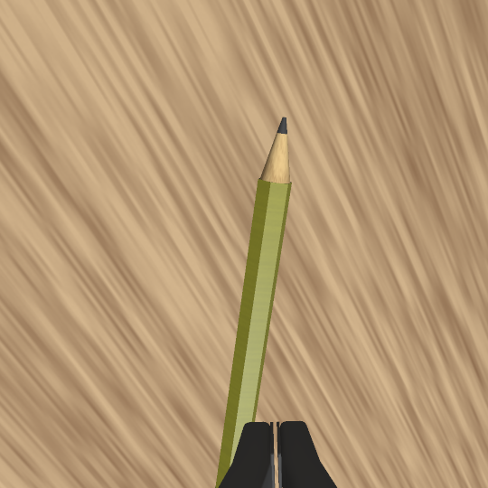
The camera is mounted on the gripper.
Operator: Shift the hand to face the pencil located at (257, 295): how much over and up or down? In cm, please. Format: JSON Positive means right and down.
Robot: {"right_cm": -0.5, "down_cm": -3.1}
Operator: I need to know which of pixel (45, 399) and pixel (117, 88) is closer to the gripper fingertips. Format: JSON
Robot: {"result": "pixel (45, 399)"}
Operator: how much distance between gripper fingers and pixel (485, 475)
In cm, please. Format: JSON
Robot: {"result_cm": 13.2}
Operator: How far must the end effector move forward until its tips are level with the pencil located at (257, 295)? In cm, please. Format: JSON
Robot: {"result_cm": 2.8}
